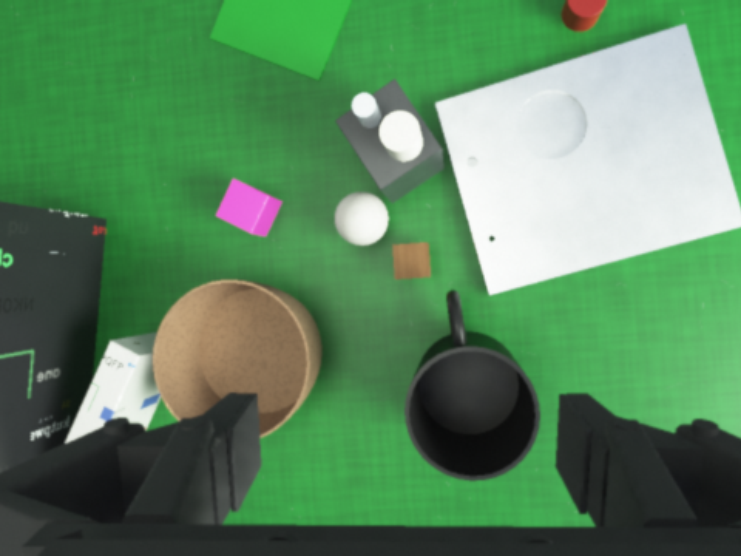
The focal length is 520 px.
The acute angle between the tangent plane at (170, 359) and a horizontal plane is 86°.
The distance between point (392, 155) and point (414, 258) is 88 millimeters.
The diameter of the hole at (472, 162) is 9 millimeters.
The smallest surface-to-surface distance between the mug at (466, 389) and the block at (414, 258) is 22 millimeters.
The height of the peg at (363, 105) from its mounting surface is 27 millimeters.
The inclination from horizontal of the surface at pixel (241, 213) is 0°.
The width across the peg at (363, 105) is 15 millimeters.
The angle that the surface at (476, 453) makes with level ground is 90°.
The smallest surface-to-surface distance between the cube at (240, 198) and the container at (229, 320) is 38 millimeters.
